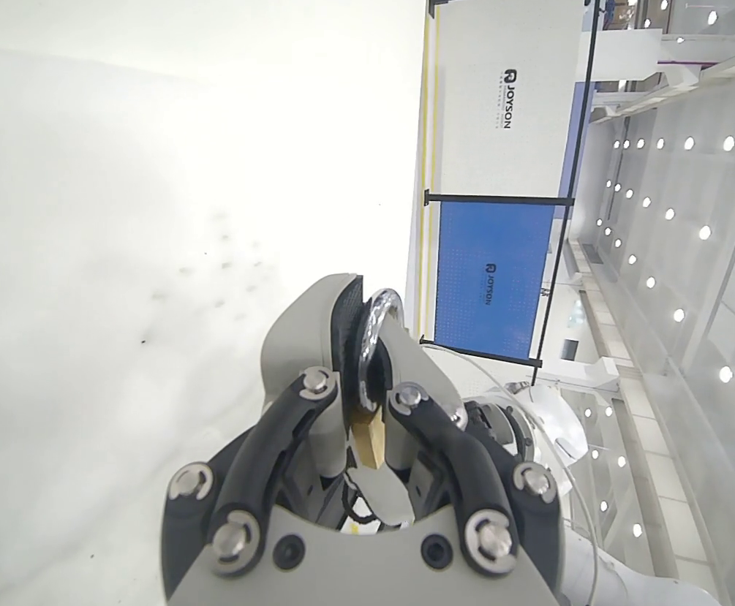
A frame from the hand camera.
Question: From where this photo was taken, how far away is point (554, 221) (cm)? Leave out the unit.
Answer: 266.6

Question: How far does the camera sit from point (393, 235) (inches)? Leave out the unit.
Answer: 21.0

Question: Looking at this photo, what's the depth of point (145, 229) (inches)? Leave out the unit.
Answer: 6.8

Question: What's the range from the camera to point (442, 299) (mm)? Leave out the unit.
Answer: 3365

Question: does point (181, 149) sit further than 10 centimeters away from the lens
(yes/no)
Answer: yes

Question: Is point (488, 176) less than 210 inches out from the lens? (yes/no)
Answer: yes

